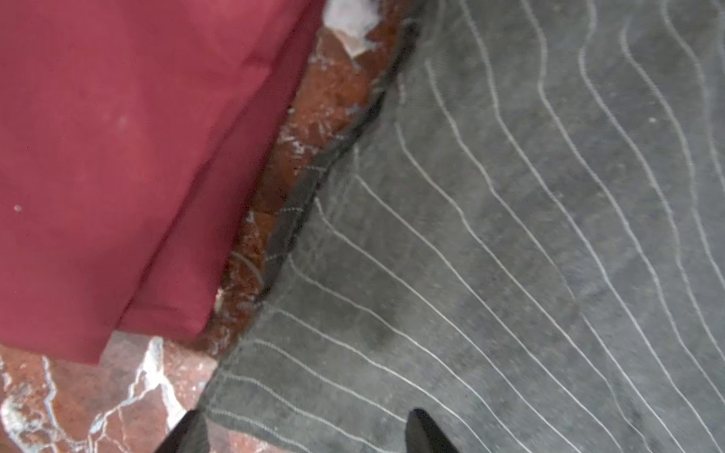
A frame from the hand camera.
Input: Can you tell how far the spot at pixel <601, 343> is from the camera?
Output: Maybe 13.5 cm.
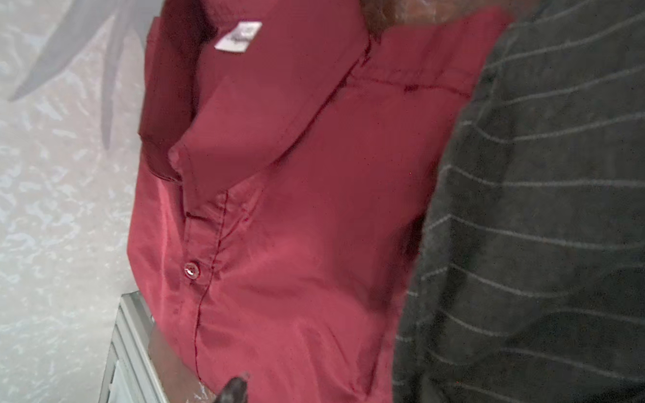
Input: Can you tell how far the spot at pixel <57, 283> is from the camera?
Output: Maybe 35.1 cm.
